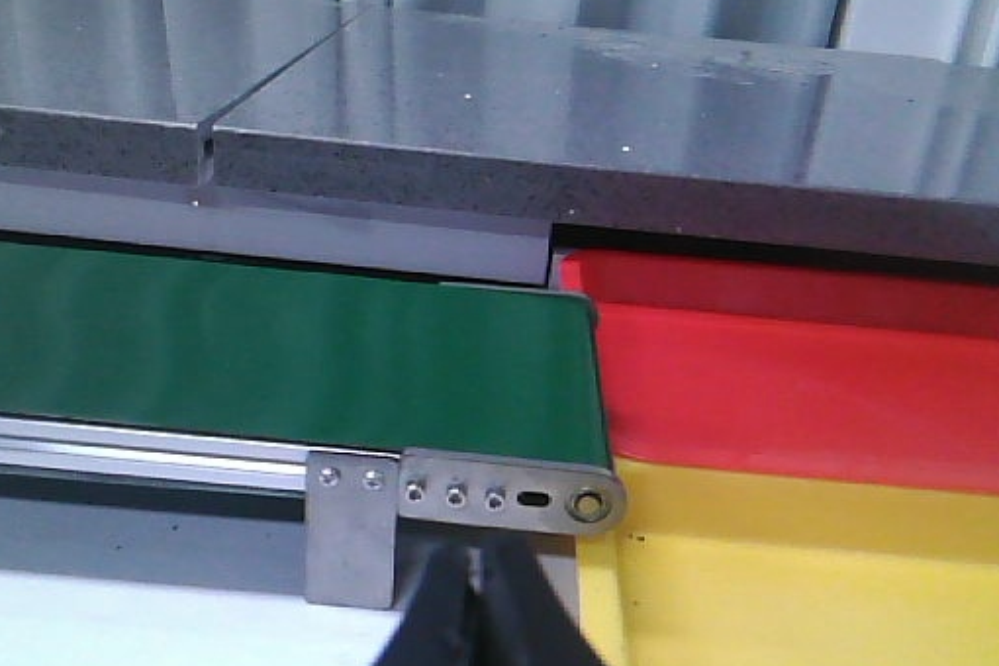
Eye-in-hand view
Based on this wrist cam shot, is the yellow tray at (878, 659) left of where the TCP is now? no
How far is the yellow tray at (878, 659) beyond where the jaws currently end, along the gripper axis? 20.1 centimetres
